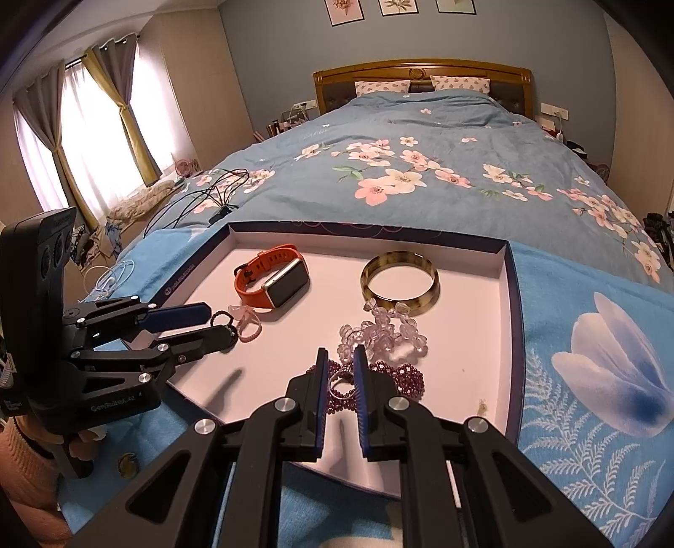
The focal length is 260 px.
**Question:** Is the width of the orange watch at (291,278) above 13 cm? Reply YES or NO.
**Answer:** NO.

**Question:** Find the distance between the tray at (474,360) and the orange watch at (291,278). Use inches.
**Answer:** 5.9 in.

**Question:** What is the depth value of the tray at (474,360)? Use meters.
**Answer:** 0.145 m.

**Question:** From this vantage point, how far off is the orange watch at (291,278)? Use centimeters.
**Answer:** 20.8 cm.

